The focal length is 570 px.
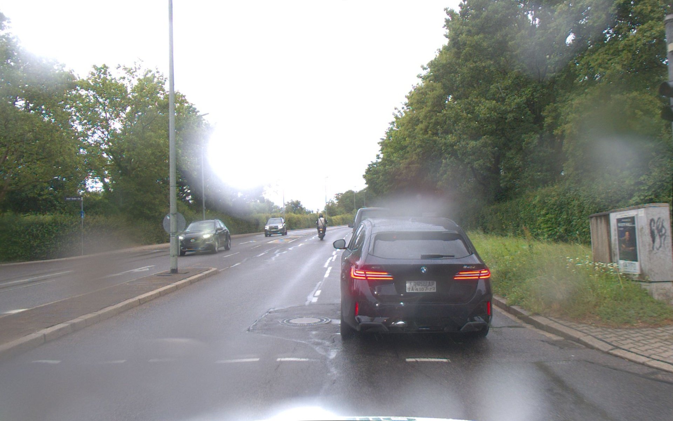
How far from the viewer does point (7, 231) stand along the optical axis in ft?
107

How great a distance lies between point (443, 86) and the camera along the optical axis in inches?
1208

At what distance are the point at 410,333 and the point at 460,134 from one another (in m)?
20.3

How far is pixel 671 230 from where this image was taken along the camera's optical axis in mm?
14483

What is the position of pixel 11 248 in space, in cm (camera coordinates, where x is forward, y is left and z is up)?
(3241, 1892, -225)

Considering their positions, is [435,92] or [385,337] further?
[435,92]

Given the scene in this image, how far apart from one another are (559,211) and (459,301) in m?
16.6

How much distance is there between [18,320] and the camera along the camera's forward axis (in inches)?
322

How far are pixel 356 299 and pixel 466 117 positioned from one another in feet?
66.5

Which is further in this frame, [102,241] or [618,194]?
[102,241]

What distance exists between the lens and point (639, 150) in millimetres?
15879

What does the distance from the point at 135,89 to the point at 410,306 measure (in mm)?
37954

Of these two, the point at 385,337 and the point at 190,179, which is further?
the point at 190,179

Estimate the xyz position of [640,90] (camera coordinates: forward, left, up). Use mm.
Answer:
(19206, -10148, 3765)

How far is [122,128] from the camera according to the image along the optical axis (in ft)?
145

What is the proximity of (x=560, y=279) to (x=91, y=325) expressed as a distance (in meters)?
7.25

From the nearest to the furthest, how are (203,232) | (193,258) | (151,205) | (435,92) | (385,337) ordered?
(385,337), (193,258), (203,232), (435,92), (151,205)

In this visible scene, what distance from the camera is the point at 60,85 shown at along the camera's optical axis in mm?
32437

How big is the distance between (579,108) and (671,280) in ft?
33.6

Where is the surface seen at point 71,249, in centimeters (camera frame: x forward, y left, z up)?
(3407, 1627, -245)

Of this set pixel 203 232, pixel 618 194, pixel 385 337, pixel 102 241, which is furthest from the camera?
pixel 102 241

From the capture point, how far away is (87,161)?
3721cm

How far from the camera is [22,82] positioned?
29410 mm
